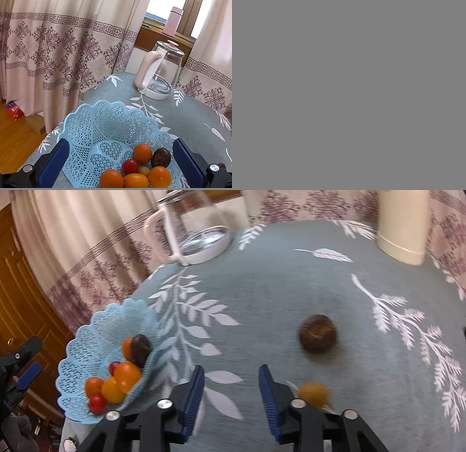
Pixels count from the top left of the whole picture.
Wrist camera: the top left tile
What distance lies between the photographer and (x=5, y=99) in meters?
1.106

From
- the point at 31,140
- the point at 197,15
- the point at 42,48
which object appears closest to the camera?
the point at 197,15

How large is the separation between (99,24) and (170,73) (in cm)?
41.1

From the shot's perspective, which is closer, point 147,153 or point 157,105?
point 147,153

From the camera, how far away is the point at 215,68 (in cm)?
54.5

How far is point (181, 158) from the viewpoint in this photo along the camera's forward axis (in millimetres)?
87

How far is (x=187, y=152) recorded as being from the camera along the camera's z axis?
3.25 inches

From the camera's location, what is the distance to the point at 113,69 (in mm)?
724

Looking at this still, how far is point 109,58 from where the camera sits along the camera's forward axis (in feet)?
2.154

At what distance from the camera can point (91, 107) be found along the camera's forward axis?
0.804 feet

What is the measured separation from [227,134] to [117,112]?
503mm

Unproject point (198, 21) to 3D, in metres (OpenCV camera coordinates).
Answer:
(0.481, -0.439, 0.611)

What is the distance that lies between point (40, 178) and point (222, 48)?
2.515 ft

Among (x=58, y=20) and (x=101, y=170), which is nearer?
(x=101, y=170)

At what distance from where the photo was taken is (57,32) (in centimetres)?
62.7

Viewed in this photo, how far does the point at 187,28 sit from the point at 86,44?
1.920 ft

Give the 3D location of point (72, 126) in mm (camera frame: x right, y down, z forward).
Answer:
(-70, 52, 207)
